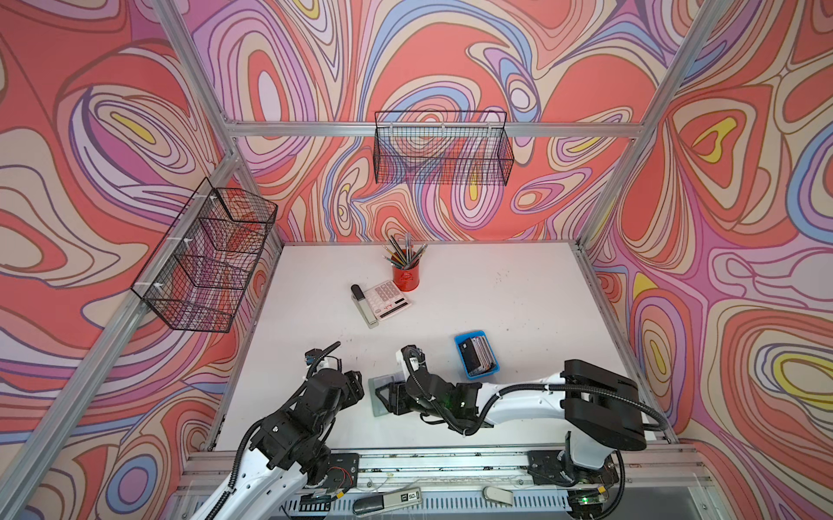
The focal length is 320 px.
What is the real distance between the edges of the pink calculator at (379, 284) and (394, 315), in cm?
13.4
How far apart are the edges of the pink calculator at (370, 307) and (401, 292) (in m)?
0.117
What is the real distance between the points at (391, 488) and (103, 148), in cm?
89.3
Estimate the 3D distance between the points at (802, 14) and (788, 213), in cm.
34.9
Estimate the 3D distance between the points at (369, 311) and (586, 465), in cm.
66.4
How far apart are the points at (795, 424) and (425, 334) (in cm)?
78.1
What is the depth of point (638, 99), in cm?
88.4
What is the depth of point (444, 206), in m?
1.172
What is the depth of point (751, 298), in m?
0.636
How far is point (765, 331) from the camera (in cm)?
61.7
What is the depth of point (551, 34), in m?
0.787
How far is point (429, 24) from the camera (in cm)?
76.8
